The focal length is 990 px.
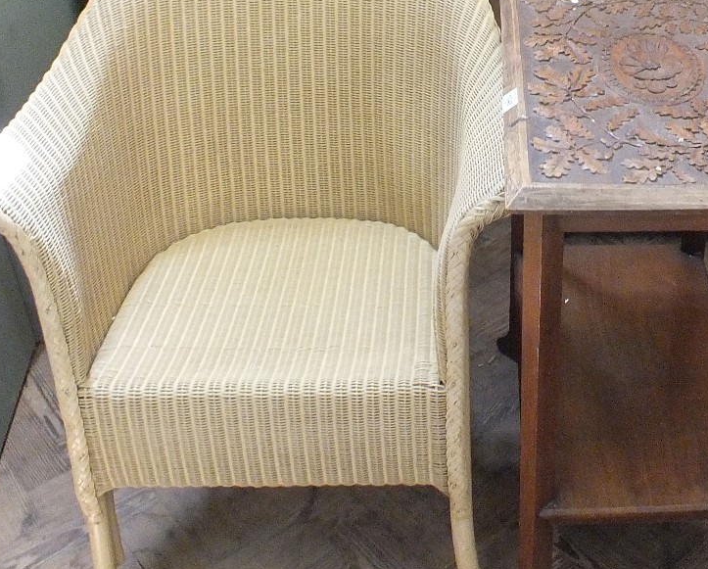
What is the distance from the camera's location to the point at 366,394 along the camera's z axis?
1.14m

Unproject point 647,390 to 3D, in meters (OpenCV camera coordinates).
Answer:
(0.42, 0.15, 1.38)

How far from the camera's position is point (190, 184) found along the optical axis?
1.45 metres

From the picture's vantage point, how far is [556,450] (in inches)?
48.6

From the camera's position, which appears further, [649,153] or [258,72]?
[258,72]

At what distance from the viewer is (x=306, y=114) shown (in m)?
1.45

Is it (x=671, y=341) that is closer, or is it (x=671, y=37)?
(x=671, y=37)

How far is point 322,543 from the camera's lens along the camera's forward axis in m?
1.48

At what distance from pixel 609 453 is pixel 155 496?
28.2 inches

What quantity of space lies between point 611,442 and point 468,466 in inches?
9.0

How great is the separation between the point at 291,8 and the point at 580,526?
2.87 feet

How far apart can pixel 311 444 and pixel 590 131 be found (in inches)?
19.0

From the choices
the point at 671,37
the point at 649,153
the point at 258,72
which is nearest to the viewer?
the point at 649,153

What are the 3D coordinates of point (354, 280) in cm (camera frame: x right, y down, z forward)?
(0, -1, 135)

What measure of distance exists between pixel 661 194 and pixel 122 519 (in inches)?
39.0

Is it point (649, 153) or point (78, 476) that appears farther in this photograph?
point (78, 476)

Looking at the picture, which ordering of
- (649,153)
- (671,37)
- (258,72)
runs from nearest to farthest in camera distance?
1. (649,153)
2. (671,37)
3. (258,72)

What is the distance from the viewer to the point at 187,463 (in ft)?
3.94

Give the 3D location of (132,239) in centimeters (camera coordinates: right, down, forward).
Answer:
(-30, -6, 137)

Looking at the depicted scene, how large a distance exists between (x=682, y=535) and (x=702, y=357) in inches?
10.4

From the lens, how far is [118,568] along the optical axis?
4.71ft

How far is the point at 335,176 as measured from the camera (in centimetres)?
148

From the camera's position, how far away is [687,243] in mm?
1620
